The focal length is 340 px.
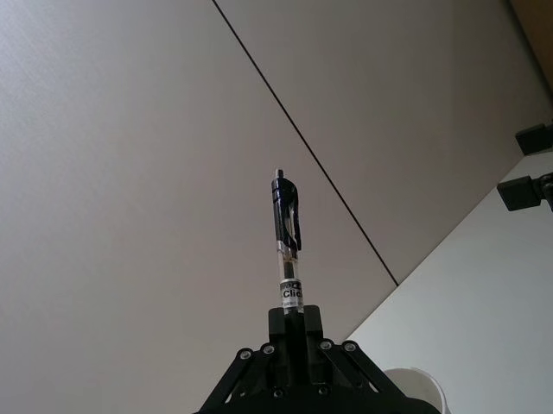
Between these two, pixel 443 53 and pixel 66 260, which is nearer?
pixel 66 260

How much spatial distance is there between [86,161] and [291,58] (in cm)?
34.3

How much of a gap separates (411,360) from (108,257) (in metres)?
0.425

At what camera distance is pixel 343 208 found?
58.9 centimetres

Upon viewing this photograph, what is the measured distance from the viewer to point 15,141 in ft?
1.372

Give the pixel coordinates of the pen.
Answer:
[285,226]

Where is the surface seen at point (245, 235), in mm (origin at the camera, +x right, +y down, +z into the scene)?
(-46, 41, 528)

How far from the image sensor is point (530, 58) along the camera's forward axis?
742 mm

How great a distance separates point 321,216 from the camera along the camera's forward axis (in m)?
0.575

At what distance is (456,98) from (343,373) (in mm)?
693

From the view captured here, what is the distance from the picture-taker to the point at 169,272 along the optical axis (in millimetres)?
489

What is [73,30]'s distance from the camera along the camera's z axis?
430mm

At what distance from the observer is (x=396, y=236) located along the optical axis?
24.65 inches

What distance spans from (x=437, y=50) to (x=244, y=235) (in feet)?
1.702

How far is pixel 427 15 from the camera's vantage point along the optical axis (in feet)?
2.109

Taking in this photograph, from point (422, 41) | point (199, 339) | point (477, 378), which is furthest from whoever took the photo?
point (422, 41)

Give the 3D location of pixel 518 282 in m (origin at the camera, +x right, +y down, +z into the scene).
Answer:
(0.327, 0.099, 0.452)

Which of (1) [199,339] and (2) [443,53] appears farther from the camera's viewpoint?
(2) [443,53]
